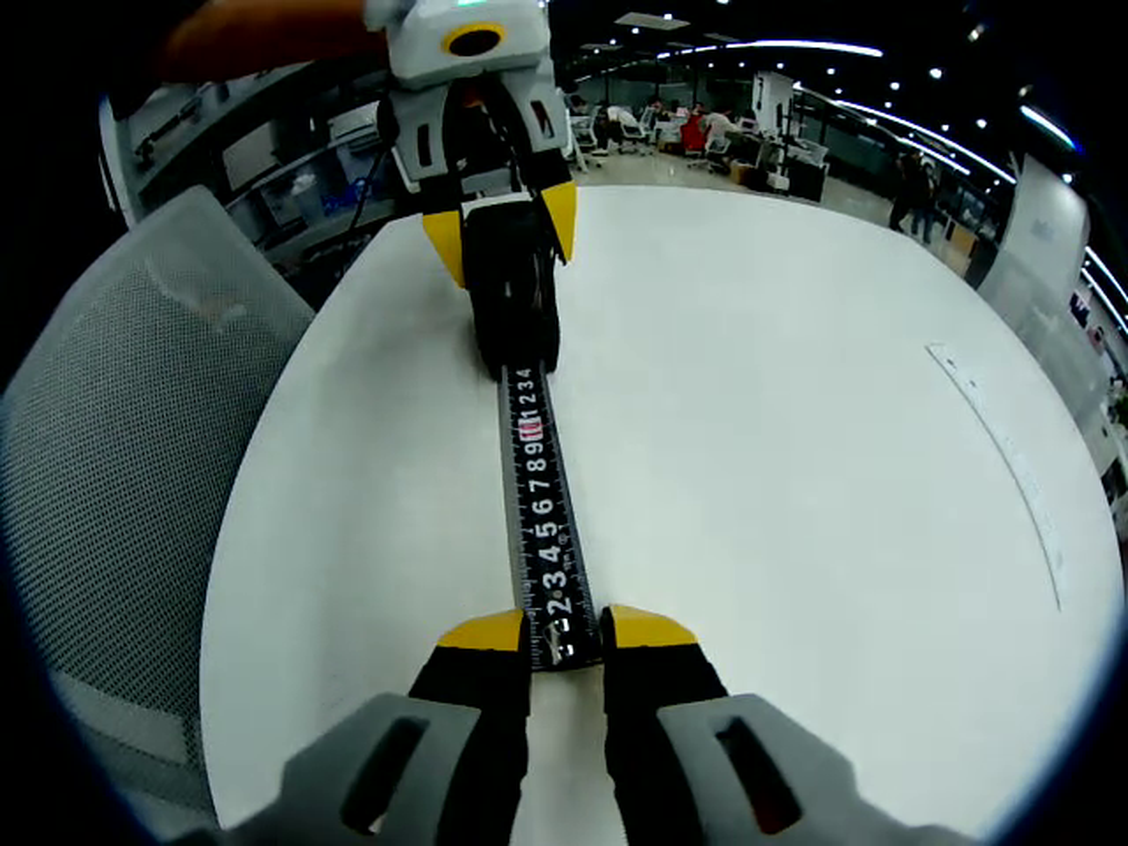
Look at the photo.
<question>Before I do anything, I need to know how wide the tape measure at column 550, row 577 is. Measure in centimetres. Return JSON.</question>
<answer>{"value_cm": 2.4}</answer>
